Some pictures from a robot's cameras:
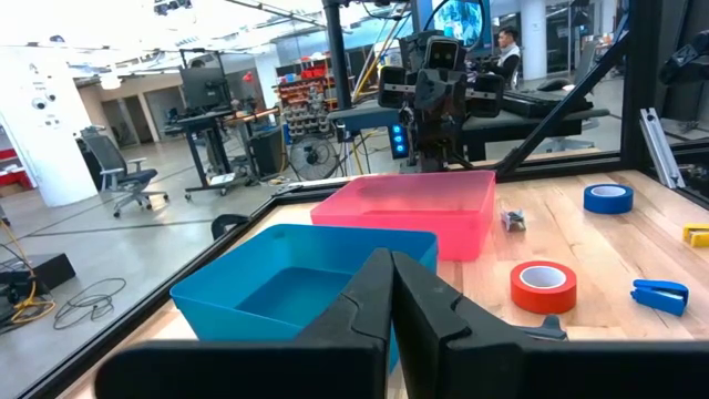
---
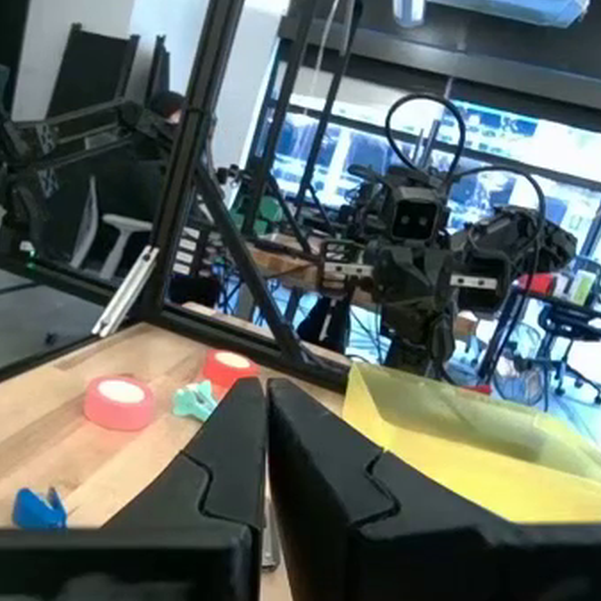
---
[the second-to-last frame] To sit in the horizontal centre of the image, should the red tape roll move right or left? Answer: left
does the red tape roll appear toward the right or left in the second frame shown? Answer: left
